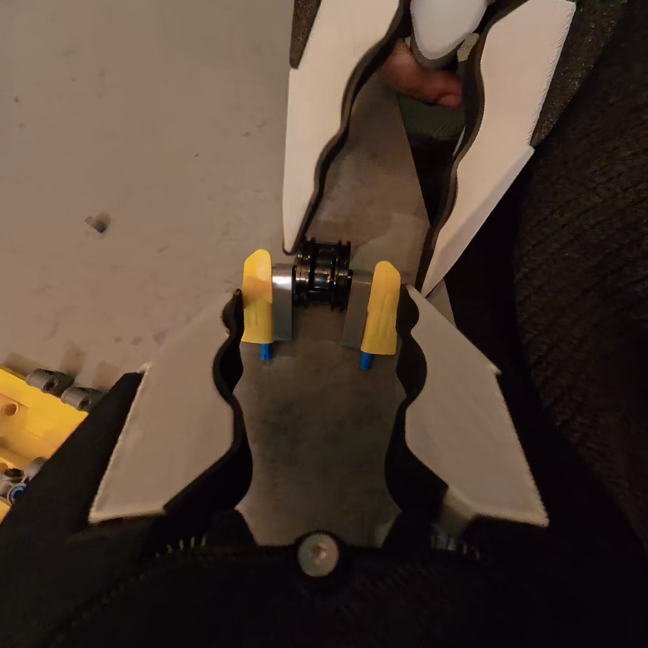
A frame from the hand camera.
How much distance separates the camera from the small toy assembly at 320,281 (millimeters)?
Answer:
139 mm
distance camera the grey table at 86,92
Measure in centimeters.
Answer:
19.1 cm
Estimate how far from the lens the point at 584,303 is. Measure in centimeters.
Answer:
13.0 cm
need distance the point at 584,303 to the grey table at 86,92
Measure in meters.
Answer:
0.259 m
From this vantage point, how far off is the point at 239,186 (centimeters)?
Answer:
17.9 cm
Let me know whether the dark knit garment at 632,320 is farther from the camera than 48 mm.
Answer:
yes
